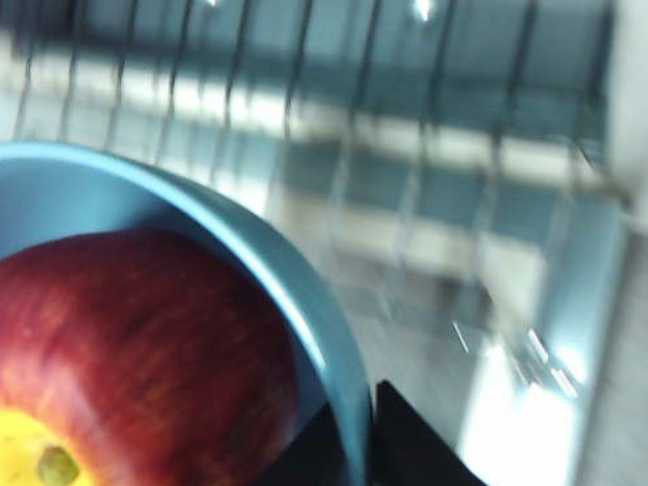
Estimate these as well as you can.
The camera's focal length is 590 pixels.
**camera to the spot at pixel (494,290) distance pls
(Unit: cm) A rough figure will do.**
23 cm.

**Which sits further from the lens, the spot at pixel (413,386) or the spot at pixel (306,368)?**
The spot at pixel (413,386).

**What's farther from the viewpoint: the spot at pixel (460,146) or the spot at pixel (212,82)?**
The spot at pixel (212,82).

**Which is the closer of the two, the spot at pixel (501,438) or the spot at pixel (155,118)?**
The spot at pixel (501,438).

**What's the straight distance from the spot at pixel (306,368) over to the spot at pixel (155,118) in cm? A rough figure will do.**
21 cm.

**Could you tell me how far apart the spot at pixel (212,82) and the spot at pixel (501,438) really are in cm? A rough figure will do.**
20 cm.

